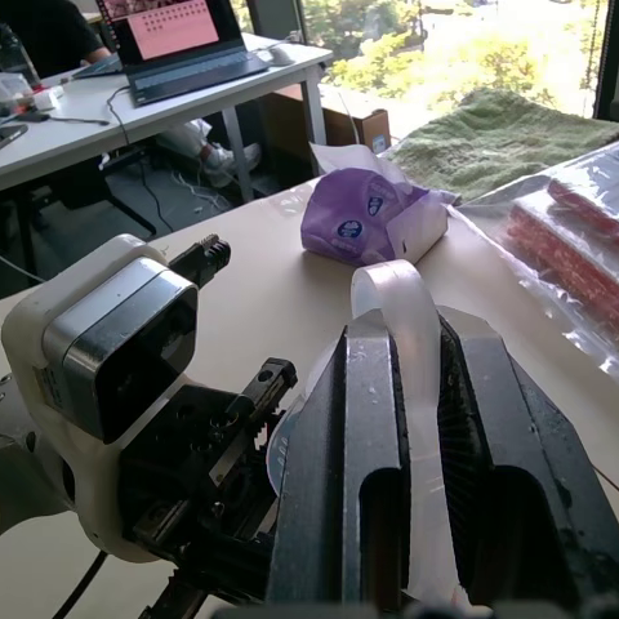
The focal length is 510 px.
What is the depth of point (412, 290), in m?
0.097
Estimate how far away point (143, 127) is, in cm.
114.6
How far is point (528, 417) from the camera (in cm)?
6.8
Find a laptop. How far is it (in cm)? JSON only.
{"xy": [179, 45], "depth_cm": 137.0}
